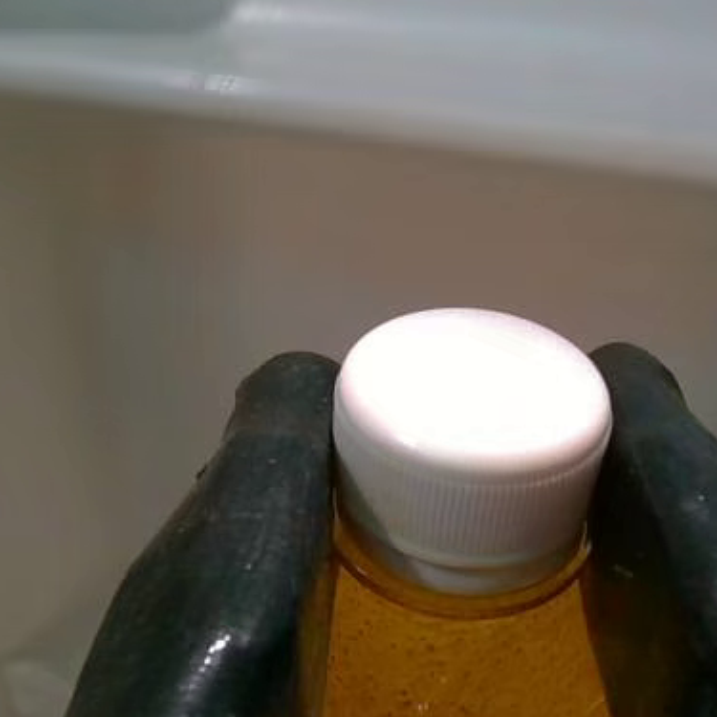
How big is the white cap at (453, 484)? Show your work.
True span ≈ 3.1 cm
Edge pixels: (429, 585), (496, 314)
Span in pixels = √((496 - 429)² + (585 - 314)²) = 279 px
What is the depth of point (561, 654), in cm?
8.2
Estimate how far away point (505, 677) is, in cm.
8.4
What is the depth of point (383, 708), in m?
0.09
